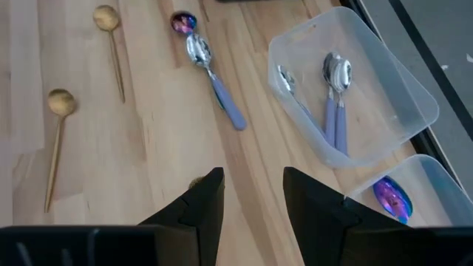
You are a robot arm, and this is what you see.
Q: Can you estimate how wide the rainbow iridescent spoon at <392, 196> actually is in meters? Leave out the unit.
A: 0.036
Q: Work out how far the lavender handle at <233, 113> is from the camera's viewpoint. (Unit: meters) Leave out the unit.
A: 0.358
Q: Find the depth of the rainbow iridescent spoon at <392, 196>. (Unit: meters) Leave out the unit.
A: 0.317
